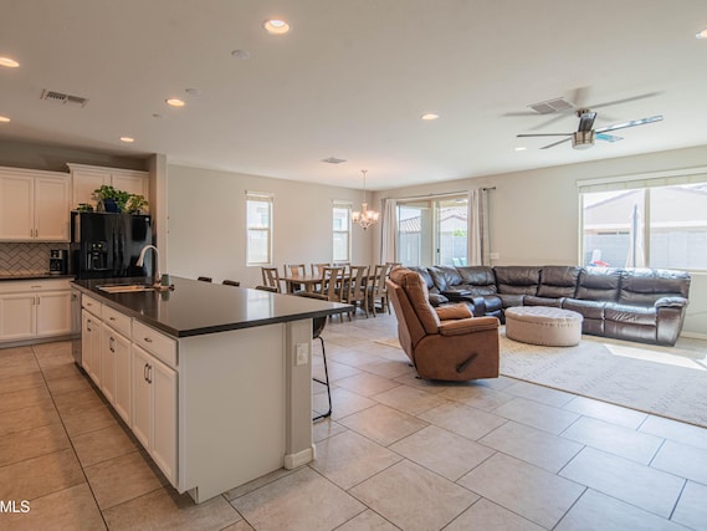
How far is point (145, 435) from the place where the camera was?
2294mm

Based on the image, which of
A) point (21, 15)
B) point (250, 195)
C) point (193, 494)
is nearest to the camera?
point (193, 494)

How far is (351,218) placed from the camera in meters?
10.0

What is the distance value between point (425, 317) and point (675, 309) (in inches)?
148

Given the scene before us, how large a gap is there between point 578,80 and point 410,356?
283cm

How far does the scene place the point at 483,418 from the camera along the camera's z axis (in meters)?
3.12

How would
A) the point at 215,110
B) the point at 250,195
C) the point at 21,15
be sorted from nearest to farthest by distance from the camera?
the point at 21,15 < the point at 215,110 < the point at 250,195

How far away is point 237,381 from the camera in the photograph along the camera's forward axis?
214cm

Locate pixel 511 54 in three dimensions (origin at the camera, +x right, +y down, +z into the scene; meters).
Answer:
(1.15, -1.54, 3.05)

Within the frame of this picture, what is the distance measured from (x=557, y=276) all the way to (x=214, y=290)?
18.9ft

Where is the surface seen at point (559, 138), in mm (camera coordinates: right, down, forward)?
(2708, -1671, 5524)

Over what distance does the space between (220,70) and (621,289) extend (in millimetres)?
6267

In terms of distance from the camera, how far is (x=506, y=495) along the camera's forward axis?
216 centimetres

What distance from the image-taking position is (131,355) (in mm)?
2482

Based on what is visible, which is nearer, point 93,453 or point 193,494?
point 193,494

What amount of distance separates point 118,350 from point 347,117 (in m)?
3.19

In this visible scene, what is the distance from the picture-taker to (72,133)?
4889 millimetres

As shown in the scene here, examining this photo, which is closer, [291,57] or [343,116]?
[291,57]

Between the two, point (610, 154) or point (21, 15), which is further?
point (610, 154)

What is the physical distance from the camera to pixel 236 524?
6.18 feet

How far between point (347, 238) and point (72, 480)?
8127mm

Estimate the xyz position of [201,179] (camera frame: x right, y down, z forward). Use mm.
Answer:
(-2764, -1560, 7370)

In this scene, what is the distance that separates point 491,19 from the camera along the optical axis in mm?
2574
